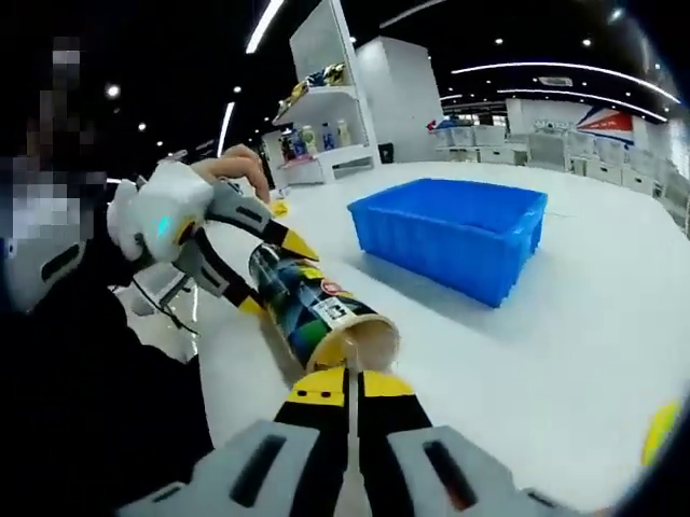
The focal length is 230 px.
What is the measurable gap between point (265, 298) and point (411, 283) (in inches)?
6.07

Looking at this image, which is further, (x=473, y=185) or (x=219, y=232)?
(x=219, y=232)

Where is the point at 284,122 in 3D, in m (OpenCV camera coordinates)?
(-0.539, -1.025, 1.417)

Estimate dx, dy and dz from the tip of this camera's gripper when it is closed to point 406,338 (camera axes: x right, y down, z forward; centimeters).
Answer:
(3.1, 1.2, 5.3)

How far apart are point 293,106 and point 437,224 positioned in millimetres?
1343

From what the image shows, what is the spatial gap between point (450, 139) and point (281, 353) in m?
2.826

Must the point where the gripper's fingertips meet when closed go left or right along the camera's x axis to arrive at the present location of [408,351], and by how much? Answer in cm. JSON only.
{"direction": "right", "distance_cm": 3.0}

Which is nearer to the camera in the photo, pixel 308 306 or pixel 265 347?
pixel 308 306

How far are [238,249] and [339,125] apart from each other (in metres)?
1.035

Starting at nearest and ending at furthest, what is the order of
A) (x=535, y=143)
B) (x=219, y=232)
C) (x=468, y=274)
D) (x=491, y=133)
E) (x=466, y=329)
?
(x=466, y=329) → (x=468, y=274) → (x=219, y=232) → (x=535, y=143) → (x=491, y=133)

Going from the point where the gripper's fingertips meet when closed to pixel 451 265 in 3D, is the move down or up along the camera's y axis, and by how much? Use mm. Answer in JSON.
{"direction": "up", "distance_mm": 49}

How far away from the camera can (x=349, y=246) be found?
375 millimetres

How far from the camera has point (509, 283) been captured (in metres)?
0.177

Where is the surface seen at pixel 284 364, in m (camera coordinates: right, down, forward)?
(-0.064, 0.094, 0.180)

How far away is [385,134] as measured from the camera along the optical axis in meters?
2.650

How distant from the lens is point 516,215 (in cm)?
25.0

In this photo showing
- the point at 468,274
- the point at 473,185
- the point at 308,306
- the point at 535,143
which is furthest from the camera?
the point at 535,143

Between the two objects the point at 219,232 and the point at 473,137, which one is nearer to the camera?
the point at 219,232

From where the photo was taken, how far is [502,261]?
0.153 m

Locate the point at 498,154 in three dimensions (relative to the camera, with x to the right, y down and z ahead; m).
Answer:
(1.454, -1.073, 1.816)

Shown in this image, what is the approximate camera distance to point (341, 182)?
105.6 cm

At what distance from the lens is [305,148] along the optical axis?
1208mm

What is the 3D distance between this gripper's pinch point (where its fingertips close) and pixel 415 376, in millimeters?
47

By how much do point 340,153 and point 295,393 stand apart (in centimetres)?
121.8

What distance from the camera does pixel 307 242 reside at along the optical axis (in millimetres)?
433

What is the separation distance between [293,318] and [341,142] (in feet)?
4.461

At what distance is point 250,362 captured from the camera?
187 mm
